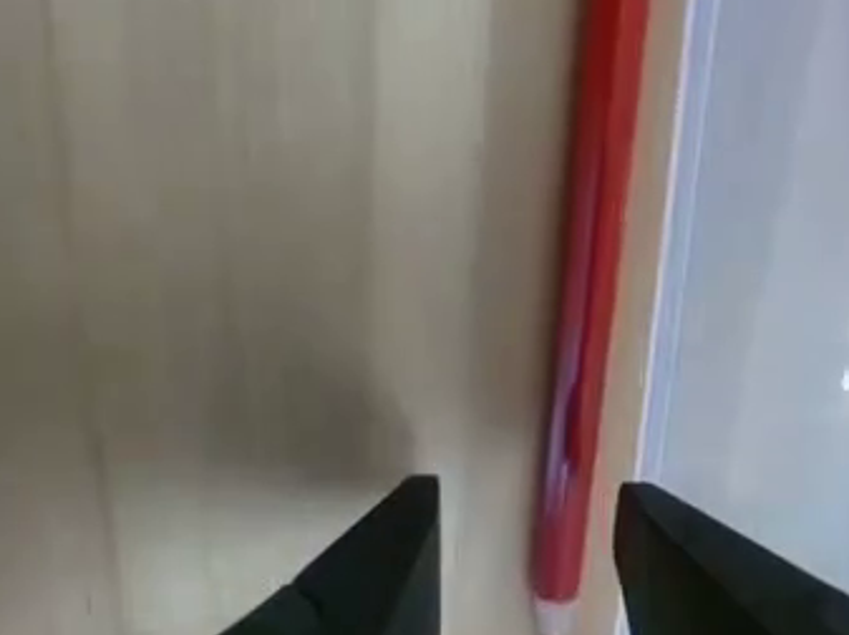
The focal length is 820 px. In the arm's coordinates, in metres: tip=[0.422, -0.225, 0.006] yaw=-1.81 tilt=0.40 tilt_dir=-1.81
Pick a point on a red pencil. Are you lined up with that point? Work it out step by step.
Red pencil: pixel (588, 268)
Where the gripper would land: (476, 490)
Gap right in the picture ≈ 0.013 m
Gap up in the picture ≈ 0.033 m
Picture right, in the arm's axes = (cos(yaw), sin(yaw)) = (cos(-1.81), sin(-1.81)) = (-0.237, -0.972)
Picture up, in the arm's axes = (-sin(yaw), cos(yaw)) = (0.972, -0.237)
Move = gap right × picture right + gap up × picture up = 0.013 × (-0.237, -0.972) + 0.033 × (0.972, -0.237) = (0.029, -0.020) m
Target = tip + move = (0.422, -0.225) + (0.029, -0.020) = (0.451, -0.245) m
Distance to move = √(0.029² + (-0.020)²) = 0.035 m
Lined up (within 0.02 m)? 0.035 ≥ 0.02, so no
